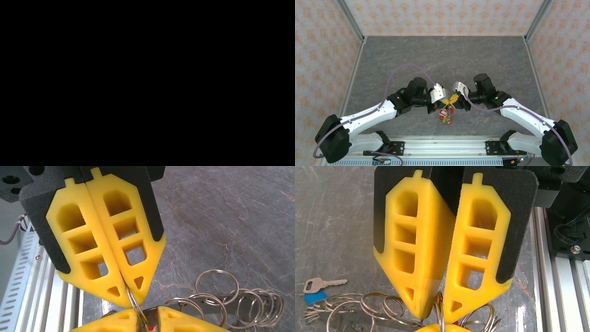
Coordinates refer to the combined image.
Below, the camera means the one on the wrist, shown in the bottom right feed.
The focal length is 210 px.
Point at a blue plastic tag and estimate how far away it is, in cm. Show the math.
Location: (314, 297)
Endpoints: (304, 300), (326, 295)
Apparent size = sqrt((326 - 304)**2 + (300 - 295)**2) = 23 px
Actual size ~ 2.8 cm
Distance = focal length * actual size / apparent size = 210 * 2.8 / 23 = 25.6 cm
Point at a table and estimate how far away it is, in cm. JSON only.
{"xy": [326, 208], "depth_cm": 35.8}
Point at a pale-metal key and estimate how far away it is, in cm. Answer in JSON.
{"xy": [321, 284], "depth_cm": 27.7}
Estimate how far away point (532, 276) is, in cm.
29.9
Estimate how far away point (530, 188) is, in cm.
6.9
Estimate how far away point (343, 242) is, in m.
0.319
